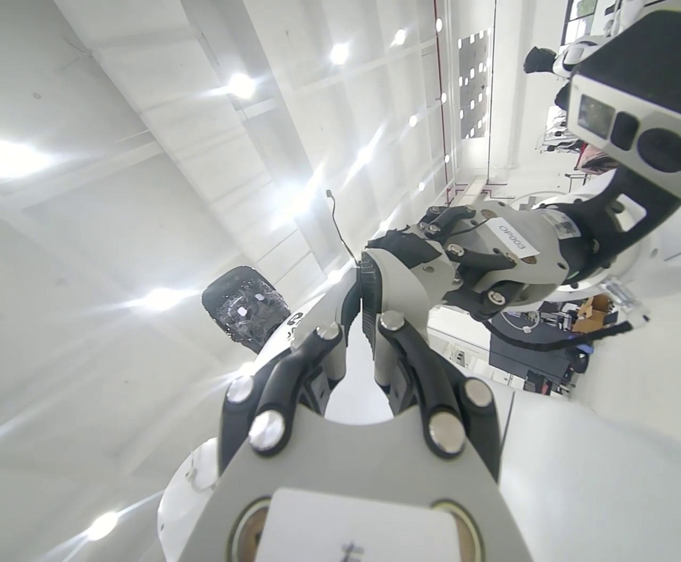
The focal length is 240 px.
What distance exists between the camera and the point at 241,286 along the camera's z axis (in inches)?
23.67

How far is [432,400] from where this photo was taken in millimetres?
61

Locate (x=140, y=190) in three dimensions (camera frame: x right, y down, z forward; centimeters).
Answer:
(-298.6, -97.7, 321.5)

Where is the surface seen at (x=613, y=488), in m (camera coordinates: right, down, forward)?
(0.220, 0.196, 0.203)

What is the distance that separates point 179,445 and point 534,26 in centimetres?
993.8

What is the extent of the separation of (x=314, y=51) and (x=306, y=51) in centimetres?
15.8

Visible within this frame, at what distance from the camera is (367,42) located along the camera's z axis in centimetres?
438.0

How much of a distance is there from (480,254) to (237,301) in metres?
0.586

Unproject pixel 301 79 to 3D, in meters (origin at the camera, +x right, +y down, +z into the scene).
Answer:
(-0.943, -2.928, 3.779)

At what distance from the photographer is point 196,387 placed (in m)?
3.753

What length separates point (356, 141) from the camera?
480.4cm

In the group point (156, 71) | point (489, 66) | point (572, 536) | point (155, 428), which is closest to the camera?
point (572, 536)

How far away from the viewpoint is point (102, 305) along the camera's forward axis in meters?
3.254

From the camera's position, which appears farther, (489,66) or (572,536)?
(489,66)

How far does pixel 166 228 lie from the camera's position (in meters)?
3.502

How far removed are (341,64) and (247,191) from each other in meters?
2.791

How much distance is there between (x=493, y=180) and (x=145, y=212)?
7841 mm

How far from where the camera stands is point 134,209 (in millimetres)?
3221

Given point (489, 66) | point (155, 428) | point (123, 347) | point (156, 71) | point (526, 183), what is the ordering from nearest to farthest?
1. point (156, 71)
2. point (123, 347)
3. point (155, 428)
4. point (489, 66)
5. point (526, 183)

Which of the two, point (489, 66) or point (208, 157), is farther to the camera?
point (489, 66)

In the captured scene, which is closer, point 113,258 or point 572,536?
point 572,536

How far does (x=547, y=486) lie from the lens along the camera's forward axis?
0.218 metres

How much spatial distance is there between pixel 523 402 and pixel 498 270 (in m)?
0.246
